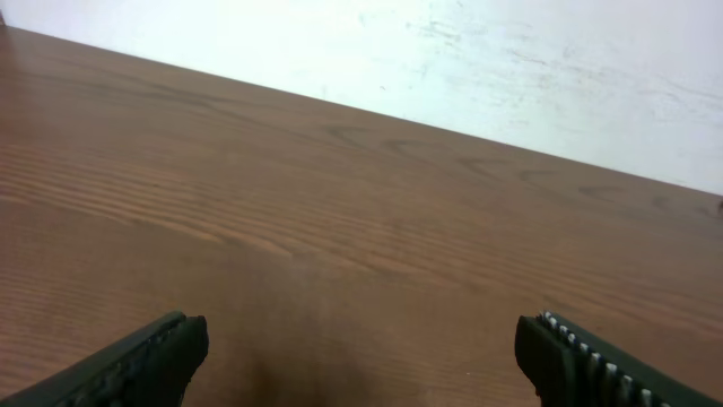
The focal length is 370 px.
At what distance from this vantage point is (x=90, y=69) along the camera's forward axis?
0.499 m

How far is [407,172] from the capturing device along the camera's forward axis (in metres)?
0.477

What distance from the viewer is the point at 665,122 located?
592mm

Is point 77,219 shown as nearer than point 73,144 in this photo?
Yes

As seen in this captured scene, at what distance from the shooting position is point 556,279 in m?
0.376

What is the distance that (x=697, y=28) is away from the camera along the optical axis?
1.678 ft

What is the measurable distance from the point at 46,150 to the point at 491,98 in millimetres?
570

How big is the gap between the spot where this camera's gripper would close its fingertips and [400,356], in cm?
19.2

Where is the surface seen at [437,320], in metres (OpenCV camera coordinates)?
(0.060, 0.096, 0.301)

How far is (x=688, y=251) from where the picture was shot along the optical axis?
0.485 metres

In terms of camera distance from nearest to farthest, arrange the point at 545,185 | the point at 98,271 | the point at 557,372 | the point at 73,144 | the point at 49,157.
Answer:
the point at 557,372, the point at 98,271, the point at 49,157, the point at 73,144, the point at 545,185

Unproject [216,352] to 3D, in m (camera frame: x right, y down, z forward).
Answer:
(-0.098, 0.097, 0.240)

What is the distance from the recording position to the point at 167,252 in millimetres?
292

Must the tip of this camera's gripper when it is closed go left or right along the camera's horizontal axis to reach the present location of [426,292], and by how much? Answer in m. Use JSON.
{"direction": "right", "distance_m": 0.055}

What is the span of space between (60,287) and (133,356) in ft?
0.780

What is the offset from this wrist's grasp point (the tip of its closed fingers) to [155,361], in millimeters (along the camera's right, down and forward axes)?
(-47, 2, -12)

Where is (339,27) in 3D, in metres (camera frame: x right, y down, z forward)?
(-0.036, -0.255, 0.529)

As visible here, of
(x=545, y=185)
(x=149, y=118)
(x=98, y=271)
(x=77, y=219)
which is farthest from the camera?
(x=545, y=185)

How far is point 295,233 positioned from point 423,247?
0.417 ft

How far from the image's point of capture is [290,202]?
375 mm

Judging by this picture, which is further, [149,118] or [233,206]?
[149,118]

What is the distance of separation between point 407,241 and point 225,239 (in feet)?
0.565

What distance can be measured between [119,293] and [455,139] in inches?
19.36

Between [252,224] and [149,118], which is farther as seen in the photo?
[149,118]

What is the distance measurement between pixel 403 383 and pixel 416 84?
448 millimetres

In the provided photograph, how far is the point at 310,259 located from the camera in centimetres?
32.2

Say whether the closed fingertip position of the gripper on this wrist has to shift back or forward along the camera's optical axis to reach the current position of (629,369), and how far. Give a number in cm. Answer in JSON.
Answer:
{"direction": "back", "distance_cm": 3.0}
